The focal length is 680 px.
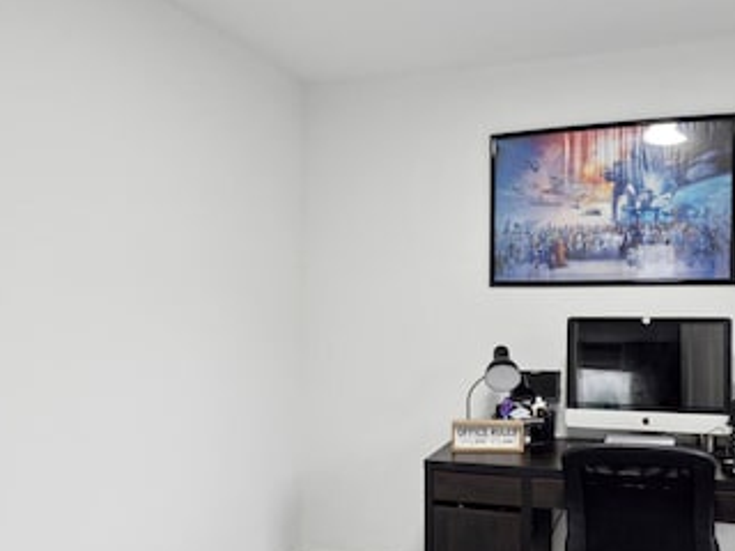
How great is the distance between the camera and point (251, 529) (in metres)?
3.16

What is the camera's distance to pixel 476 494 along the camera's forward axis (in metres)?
2.55

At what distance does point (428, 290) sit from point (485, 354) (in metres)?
0.43

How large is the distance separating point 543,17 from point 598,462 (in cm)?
177

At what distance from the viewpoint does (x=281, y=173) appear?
3.51 metres

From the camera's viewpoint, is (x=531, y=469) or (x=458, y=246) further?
(x=458, y=246)

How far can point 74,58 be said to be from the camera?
7.74 feet

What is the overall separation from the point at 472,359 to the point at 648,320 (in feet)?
2.85

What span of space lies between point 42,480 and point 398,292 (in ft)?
6.03

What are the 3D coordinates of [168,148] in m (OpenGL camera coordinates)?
(-0.75, 0.48, -2.74)

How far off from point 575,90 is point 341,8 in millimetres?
1131

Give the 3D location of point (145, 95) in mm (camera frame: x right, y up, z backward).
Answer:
(-796, 645, -2636)

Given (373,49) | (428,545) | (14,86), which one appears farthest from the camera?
(373,49)

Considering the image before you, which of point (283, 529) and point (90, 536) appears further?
point (283, 529)

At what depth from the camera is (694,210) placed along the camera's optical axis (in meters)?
2.89

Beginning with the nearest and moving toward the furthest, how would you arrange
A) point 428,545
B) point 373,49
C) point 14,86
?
point 14,86 < point 428,545 < point 373,49

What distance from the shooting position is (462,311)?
10.8 feet

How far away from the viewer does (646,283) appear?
2.95m

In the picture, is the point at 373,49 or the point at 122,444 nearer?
the point at 122,444

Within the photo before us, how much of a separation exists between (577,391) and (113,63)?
217 centimetres

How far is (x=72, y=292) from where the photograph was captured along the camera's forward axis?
2.29m

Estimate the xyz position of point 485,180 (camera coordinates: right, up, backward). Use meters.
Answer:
(0.58, 0.45, -3.31)

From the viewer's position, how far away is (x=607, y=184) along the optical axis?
305 centimetres
